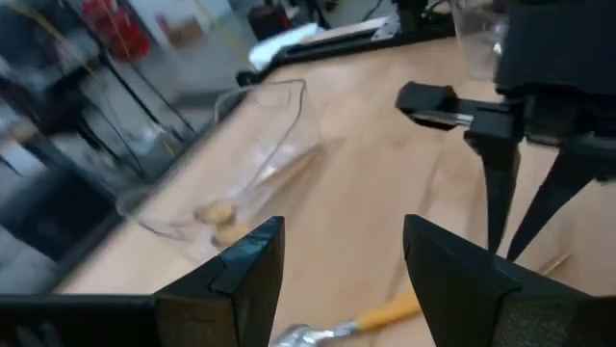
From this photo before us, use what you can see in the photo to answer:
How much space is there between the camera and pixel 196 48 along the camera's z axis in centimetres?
461.1

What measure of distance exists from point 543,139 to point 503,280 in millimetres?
155

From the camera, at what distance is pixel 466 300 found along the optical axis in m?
0.07

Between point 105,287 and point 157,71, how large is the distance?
473.2 centimetres

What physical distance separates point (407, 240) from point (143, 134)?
335.5cm

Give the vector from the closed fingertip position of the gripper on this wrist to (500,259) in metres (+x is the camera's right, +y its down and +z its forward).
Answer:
(0.034, 0.000, -0.038)

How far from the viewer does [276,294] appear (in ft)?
0.31

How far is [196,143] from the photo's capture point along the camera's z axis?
0.68 metres

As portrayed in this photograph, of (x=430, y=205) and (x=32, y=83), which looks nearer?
(x=430, y=205)

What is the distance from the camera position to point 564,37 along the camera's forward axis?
0.441 ft

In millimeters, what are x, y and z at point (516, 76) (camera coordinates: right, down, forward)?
(99, -49, 149)

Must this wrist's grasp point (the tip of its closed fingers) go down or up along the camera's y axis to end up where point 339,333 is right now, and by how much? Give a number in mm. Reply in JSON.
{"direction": "down", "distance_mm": 114}

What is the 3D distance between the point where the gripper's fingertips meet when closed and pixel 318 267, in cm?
22.9

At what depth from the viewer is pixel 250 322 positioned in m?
0.07

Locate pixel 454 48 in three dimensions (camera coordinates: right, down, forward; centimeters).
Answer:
(25.3, -22.5, 54.2)

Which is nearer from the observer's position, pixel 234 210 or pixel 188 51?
pixel 234 210

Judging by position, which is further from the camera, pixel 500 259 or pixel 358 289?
pixel 358 289

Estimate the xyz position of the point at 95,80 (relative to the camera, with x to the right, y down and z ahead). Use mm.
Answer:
(-1749, -790, 2518)

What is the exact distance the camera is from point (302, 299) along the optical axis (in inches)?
12.06

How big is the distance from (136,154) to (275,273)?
3.25m

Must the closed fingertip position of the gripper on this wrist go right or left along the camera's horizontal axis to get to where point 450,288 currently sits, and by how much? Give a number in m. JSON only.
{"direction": "right", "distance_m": 0.023}

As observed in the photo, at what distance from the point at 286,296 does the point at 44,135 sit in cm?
309.2

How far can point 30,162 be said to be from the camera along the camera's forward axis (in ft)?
7.75

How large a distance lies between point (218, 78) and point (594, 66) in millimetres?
4106

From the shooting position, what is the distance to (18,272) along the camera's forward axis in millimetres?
2211

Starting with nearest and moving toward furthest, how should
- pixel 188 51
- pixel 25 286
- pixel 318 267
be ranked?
1. pixel 318 267
2. pixel 25 286
3. pixel 188 51

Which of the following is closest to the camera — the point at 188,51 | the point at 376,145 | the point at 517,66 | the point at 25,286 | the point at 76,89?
the point at 517,66
